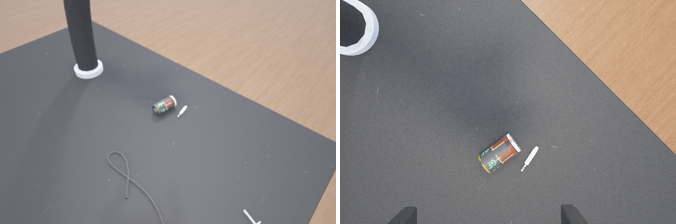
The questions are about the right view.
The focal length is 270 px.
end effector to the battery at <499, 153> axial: 271 mm
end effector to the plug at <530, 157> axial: 297 mm
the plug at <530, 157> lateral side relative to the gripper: right
